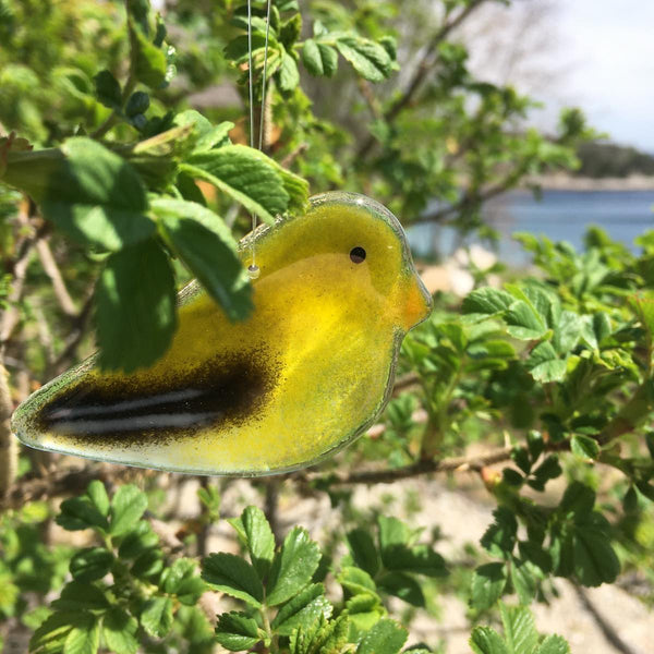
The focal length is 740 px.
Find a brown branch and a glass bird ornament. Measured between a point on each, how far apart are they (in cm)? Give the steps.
Brown branch: at (409, 469), depth: about 31.3 cm
Glass bird ornament: at (255, 359), depth: about 19.8 cm
Gap in the image plane: about 7.5 cm
Depth gap = 31.3 - 19.8 = 11.5 cm
Straight-line distance = sqrt(gap in the image plane^2 + depth gap^2) = sqrt(7.5^2 + 11.5^2) = 13.7 cm
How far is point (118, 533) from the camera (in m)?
0.27
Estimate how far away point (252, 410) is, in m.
0.20
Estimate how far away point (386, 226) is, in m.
0.20
